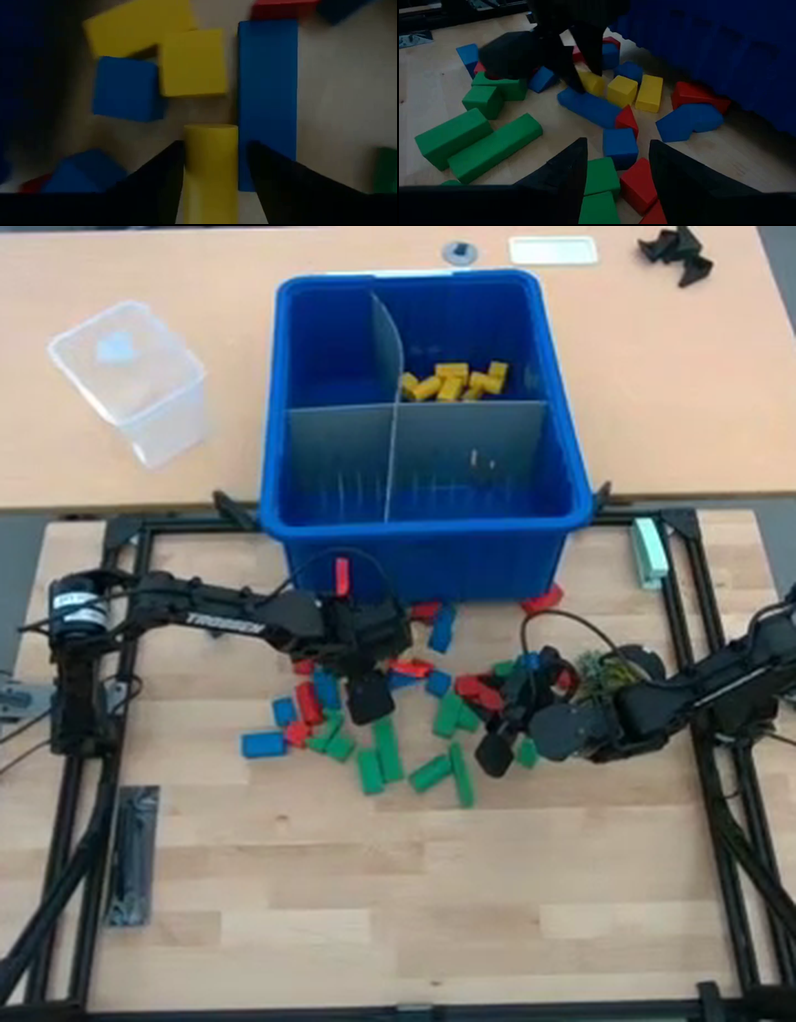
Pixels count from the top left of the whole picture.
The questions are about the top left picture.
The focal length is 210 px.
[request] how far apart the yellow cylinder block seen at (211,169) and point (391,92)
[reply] Straight-line distance, the yellow cylinder block seen at (211,169) to point (391,92): 10.1 cm.
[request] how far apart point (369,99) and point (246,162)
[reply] Straight-line distance, point (369,99) to point (246,162): 7.3 cm.
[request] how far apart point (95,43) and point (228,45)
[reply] Straight-line distance, point (95,43) to point (228,45): 7.2 cm.
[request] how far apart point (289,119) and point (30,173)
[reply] Straight-line distance, point (289,119) to point (30,173): 16.6 cm.
